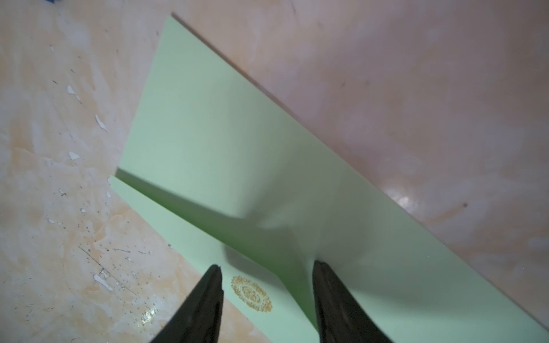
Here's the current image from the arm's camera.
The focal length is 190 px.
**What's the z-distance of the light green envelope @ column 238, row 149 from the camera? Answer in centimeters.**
~9.9 centimeters

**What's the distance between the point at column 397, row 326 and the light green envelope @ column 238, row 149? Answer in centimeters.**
~11.6 centimeters

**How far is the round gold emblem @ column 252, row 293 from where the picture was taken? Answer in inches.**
~4.6 inches

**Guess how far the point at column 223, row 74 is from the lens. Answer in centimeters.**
~9.2 centimeters

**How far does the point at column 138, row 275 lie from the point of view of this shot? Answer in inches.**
~5.9 inches

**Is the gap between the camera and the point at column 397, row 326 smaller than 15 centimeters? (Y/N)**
Y

